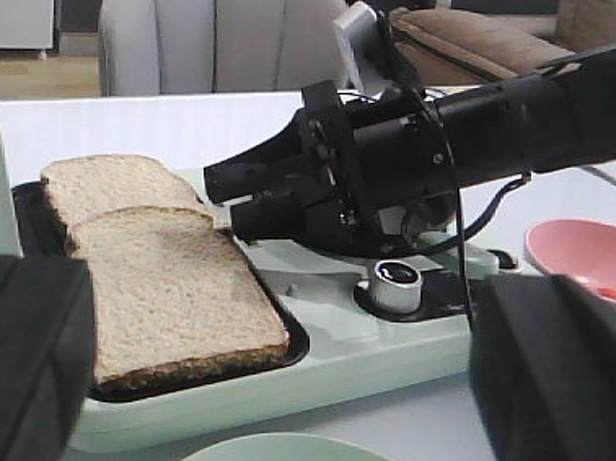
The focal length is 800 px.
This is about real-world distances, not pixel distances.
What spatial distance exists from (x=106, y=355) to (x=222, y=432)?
0.296 feet

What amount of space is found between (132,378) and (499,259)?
266mm

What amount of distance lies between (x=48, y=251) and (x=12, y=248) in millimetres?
197

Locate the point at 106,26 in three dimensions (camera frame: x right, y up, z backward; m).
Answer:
(-0.331, 0.333, -1.277)

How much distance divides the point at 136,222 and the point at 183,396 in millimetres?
133

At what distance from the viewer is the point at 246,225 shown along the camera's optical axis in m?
0.506

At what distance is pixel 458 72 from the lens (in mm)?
1863

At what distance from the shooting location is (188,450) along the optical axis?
18.09 inches

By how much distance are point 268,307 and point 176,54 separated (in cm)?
104.5

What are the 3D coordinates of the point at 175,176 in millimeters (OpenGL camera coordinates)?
(-101, 41, -608)

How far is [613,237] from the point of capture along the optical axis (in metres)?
0.682

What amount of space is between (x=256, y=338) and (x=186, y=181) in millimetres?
220

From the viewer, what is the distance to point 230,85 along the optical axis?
1497mm

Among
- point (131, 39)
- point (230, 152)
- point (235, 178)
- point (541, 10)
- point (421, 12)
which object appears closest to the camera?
point (235, 178)

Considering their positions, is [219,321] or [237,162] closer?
[219,321]

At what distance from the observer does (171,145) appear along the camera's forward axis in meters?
0.837

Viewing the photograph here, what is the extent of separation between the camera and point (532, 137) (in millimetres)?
433

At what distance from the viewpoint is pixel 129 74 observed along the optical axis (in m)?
1.330

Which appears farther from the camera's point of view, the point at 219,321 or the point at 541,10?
the point at 541,10

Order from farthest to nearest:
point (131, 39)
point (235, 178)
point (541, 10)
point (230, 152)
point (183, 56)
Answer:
point (541, 10) > point (183, 56) > point (131, 39) > point (230, 152) > point (235, 178)

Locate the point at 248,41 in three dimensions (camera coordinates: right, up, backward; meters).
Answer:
(-0.112, 0.355, -1.474)

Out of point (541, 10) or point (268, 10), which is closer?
point (268, 10)

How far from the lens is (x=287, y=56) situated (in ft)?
4.859
